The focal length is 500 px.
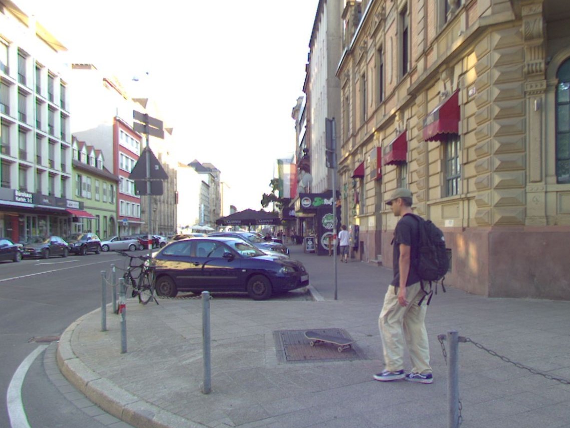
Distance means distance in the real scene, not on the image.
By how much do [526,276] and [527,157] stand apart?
2.11m

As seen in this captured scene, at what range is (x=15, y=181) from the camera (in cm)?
3852

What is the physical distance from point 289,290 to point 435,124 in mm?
4891

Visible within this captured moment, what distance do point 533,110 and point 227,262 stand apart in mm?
6867

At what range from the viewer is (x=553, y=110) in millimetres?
8929

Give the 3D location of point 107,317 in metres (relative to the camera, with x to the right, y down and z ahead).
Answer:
(-3.22, 1.83, 9.10)

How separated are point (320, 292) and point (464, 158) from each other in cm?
429

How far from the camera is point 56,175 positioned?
46116 millimetres

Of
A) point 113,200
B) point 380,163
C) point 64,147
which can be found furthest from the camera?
point 113,200

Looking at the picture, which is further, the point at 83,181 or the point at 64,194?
the point at 83,181

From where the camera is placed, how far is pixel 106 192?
60080 mm

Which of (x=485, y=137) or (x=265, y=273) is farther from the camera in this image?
(x=265, y=273)

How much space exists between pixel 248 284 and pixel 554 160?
21.5 ft

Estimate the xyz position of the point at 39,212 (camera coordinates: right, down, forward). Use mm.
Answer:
(-20503, -36, 42512)

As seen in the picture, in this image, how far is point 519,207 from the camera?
29.9 feet

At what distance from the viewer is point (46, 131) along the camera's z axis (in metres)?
44.1

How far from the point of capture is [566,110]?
8.94 m

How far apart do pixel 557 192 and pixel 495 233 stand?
126 cm

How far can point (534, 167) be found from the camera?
29.5 feet

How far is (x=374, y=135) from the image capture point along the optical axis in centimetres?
1948

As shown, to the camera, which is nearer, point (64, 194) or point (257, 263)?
point (257, 263)

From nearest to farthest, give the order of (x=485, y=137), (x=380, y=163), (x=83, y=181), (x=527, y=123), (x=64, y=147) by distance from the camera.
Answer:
(x=527, y=123) < (x=485, y=137) < (x=380, y=163) < (x=64, y=147) < (x=83, y=181)

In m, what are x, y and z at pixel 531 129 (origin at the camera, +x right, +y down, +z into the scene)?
(4.47, -1.48, 9.04)
